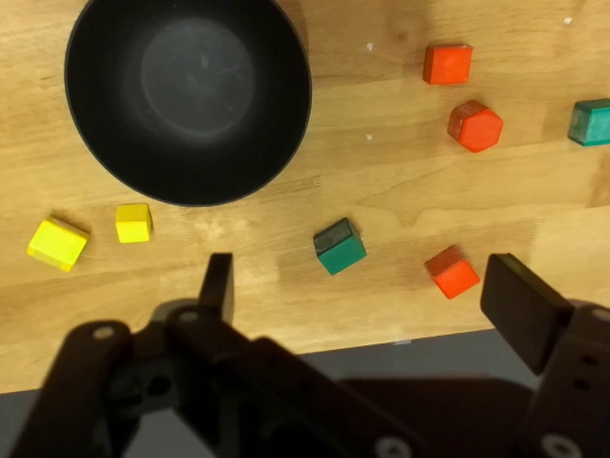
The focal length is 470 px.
1. If a caption for this image read 'the yellow block @ 58,240 is on the left, the green cube @ 600,115 is on the right', would the caption contain an error?
no
2. After rotating this photo by 360 degrees, is the green block @ 338,243 to the right or left of the green cube @ 600,115?
left
3. Suppose someone at the camera is told the yellow block @ 58,240 is leftward of the green block @ 338,243. Were they told the truth?
yes
4. In top-left-origin pixel coordinates, would checking whether the y of the green cube @ 600,115 exceeds the y of the yellow block @ 58,240 return true?
no
